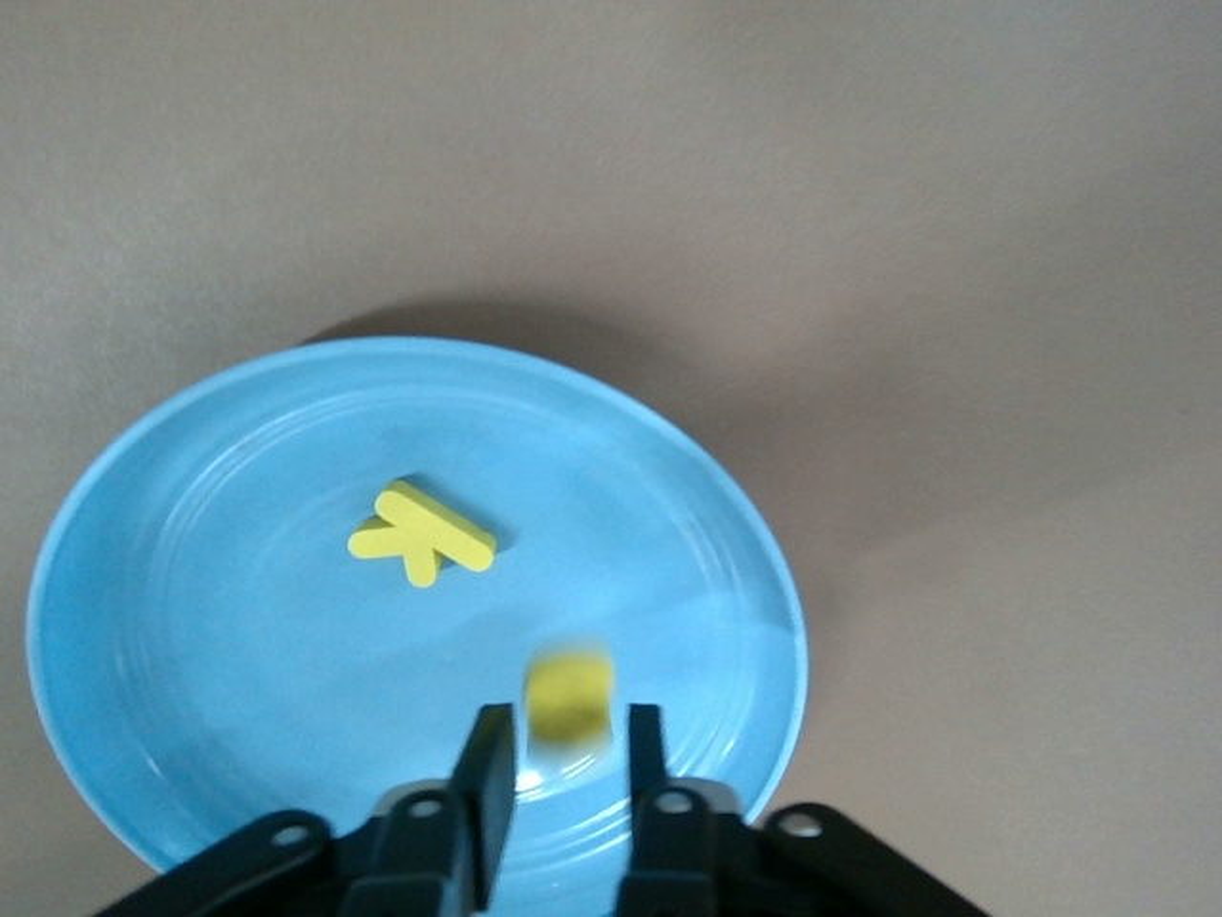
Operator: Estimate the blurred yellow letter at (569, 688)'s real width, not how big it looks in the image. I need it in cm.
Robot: A gripper closing on the blurred yellow letter at (569, 688) needs an opening of about 1.8 centimeters.
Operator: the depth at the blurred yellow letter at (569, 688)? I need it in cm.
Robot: In camera coordinates, the blurred yellow letter at (569, 688) has a depth of 15.4 centimeters.
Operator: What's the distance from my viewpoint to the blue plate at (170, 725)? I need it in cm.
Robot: The distance from the camera to the blue plate at (170, 725) is 20.5 centimeters.
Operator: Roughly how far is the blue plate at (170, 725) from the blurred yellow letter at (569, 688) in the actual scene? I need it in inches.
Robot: The vector from the blue plate at (170, 725) to the blurred yellow letter at (569, 688) has a length of 5.1 inches.
